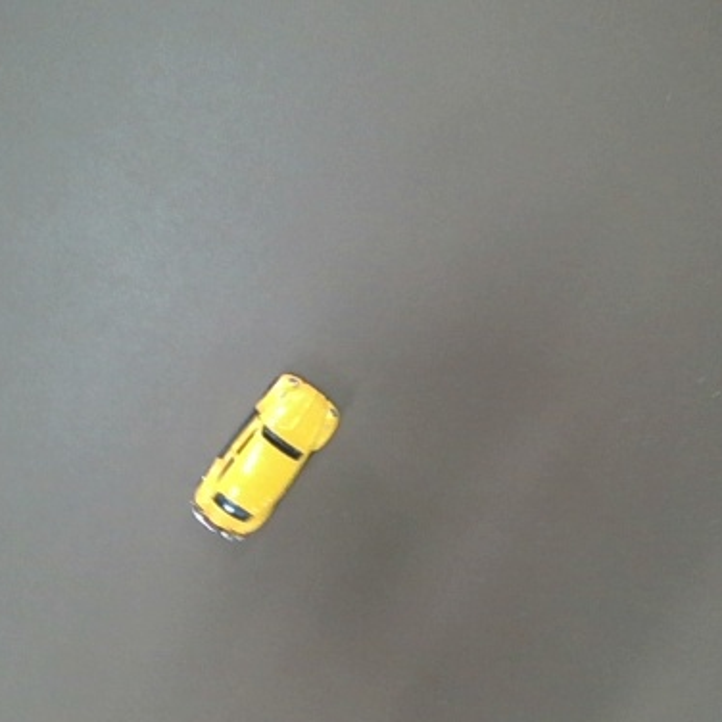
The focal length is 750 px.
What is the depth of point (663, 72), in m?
0.46
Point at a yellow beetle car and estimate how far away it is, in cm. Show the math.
Pixel: (292, 421)
Endpoints: (210, 527), (318, 390)
Apparent span = √((318 - 210)² + (527 - 390)²) = 174 px
Real span ≈ 10.8 cm
Distance from the camera = focal length · real span / apparent span = 750 · 10.8 / 174 = 46.6 cm
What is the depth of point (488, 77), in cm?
45.0
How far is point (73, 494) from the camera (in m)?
0.47
